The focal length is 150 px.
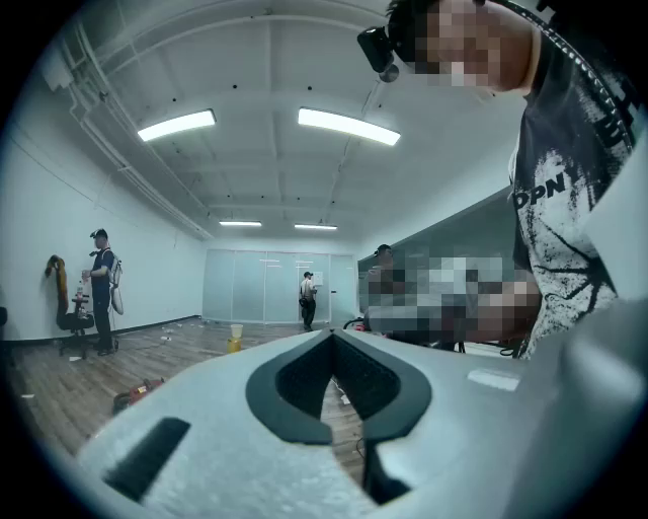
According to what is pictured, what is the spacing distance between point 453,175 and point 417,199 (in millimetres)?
881

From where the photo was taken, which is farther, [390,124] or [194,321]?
[194,321]

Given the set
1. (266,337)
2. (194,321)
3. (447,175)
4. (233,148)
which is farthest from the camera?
(194,321)

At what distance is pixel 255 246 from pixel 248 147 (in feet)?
10.83

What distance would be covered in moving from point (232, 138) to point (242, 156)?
0.48 m

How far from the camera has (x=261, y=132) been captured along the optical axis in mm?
2218

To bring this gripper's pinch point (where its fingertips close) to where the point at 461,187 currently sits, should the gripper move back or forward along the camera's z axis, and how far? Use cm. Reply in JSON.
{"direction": "forward", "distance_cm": 158.5}

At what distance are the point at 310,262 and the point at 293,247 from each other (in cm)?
79.5

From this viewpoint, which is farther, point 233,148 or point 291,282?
point 291,282

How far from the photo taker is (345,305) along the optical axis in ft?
17.14

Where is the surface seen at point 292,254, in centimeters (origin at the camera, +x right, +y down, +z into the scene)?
(-125.7, -11.2, 526.2)

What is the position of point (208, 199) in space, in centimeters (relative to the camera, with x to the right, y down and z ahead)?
(-366.7, -180.5, 380.2)

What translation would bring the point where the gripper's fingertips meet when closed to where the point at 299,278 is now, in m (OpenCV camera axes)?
(-0.992, 0.634, 5.023)

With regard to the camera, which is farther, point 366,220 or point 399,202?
point 366,220

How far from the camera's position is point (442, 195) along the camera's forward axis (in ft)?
6.75

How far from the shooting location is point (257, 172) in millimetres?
3199

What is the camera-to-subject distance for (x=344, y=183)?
11.948 ft

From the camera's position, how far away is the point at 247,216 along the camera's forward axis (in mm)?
4908

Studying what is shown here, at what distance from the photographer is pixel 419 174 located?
251.5 centimetres

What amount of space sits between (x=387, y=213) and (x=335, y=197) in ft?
4.92

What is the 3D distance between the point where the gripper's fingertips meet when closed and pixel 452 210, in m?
2.74

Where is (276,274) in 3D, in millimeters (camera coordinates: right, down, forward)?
(-1726, 543, 4997)

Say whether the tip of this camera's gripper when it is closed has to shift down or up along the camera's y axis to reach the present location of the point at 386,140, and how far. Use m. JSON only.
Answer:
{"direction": "up", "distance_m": 1.519}

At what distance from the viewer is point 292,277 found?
5.09 meters

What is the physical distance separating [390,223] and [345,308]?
3217mm

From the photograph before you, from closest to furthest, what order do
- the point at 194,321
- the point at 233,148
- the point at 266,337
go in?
the point at 233,148 < the point at 266,337 < the point at 194,321

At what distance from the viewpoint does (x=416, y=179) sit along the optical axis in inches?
102.92
